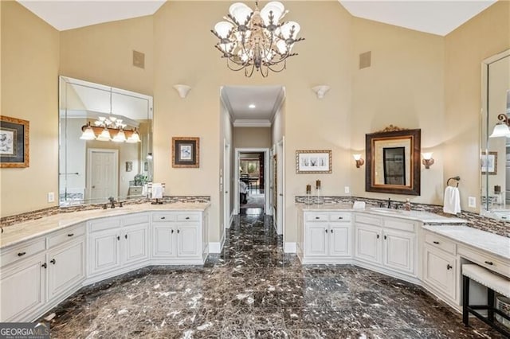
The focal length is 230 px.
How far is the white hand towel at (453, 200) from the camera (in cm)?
315.0
